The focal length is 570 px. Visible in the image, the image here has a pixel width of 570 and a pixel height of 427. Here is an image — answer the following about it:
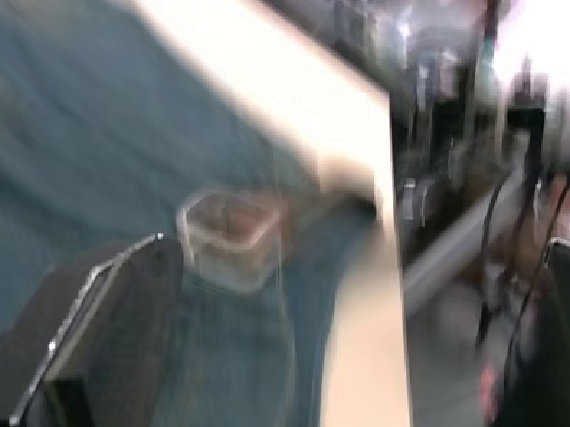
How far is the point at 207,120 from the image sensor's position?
416 mm

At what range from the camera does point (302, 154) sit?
46.9 cm

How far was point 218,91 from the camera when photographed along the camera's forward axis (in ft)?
1.522

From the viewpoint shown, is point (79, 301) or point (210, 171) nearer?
point (79, 301)

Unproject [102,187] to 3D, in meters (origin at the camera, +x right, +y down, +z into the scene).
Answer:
(-0.089, -0.012, 0.287)

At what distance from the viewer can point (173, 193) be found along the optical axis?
0.321 m

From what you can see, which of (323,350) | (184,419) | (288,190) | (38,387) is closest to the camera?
(38,387)

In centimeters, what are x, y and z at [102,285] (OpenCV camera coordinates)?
(-2.3, 0.9, 7.3)

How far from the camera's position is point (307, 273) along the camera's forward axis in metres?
0.343

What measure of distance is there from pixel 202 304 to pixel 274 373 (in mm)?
47

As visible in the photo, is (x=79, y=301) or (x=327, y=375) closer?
(x=79, y=301)

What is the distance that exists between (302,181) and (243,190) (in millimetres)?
76

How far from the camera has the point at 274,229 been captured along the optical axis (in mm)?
356

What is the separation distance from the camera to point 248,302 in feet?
0.960

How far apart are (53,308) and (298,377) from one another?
219mm

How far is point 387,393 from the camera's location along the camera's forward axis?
30.6 centimetres

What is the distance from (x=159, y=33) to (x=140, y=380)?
439 millimetres

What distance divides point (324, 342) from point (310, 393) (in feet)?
0.130

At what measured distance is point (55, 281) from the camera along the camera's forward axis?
7.4cm

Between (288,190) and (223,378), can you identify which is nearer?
(223,378)

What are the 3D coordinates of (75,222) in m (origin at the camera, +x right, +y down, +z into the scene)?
(-0.093, 0.004, 0.257)

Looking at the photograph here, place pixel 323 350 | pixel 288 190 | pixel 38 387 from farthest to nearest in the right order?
1. pixel 288 190
2. pixel 323 350
3. pixel 38 387

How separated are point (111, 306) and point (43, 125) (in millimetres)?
248
